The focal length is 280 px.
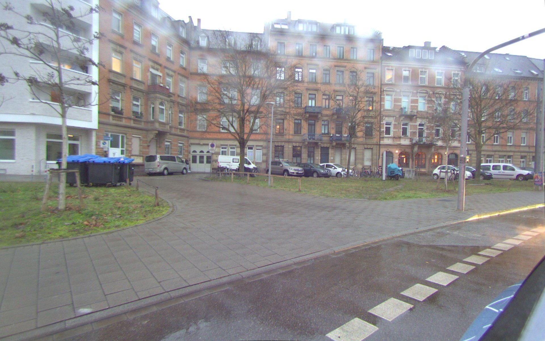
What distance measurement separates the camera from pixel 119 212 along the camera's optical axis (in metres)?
7.47

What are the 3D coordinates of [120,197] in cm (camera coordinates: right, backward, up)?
(-553, -1050, -107)

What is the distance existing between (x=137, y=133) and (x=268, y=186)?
63.9ft

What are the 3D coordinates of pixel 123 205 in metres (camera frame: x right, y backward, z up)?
(-4.17, -8.09, -1.06)

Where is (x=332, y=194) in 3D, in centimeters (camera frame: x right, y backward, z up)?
(274, -1220, -114)

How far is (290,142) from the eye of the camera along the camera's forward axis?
38.4 metres

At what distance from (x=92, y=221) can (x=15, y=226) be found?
147 centimetres

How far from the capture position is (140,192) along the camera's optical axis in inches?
482

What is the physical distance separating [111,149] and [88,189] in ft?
50.0

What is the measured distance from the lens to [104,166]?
13.8 m

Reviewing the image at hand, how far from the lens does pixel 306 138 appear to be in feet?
126

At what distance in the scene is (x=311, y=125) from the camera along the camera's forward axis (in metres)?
38.9

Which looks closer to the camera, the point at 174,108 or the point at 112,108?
the point at 112,108

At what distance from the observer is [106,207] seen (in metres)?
7.68

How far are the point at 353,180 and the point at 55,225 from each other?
20007 millimetres

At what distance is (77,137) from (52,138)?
4197 mm

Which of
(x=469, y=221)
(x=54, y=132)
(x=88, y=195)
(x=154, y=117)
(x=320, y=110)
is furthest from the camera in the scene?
(x=320, y=110)

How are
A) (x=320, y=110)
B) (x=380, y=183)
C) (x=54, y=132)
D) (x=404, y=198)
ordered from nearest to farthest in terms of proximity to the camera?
(x=404, y=198) < (x=380, y=183) < (x=54, y=132) < (x=320, y=110)

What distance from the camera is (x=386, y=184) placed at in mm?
19646

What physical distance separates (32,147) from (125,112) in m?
8.09

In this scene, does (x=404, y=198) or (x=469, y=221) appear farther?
(x=404, y=198)

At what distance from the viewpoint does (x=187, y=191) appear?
13178 mm

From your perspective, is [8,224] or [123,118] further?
[123,118]
